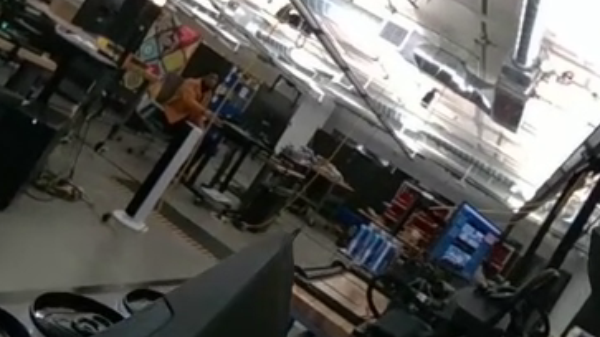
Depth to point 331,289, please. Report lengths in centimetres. 213.9
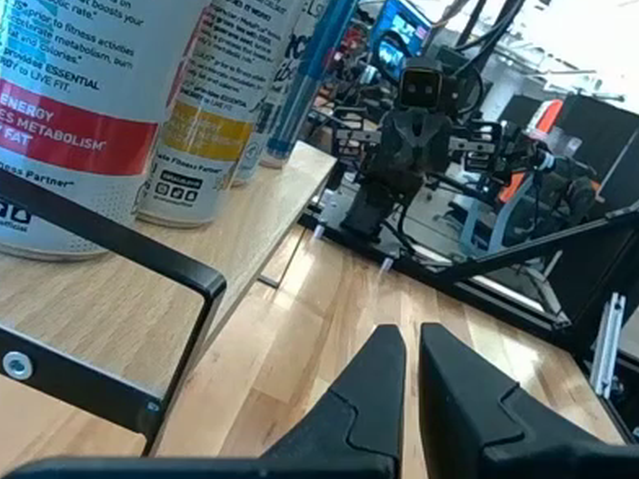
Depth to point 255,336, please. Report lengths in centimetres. 45.1
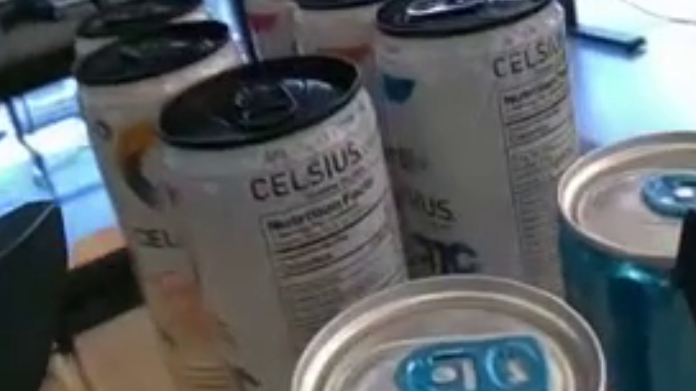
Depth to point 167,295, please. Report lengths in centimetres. 28.9
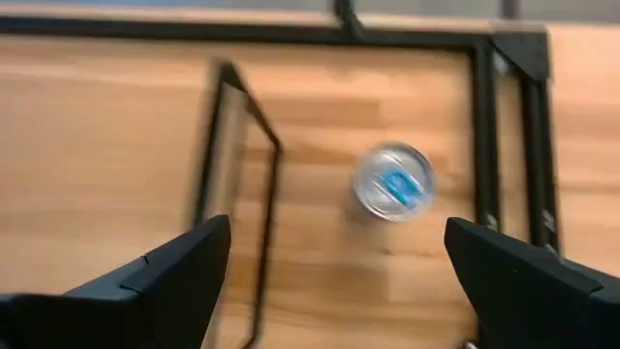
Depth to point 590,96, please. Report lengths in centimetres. 33.8
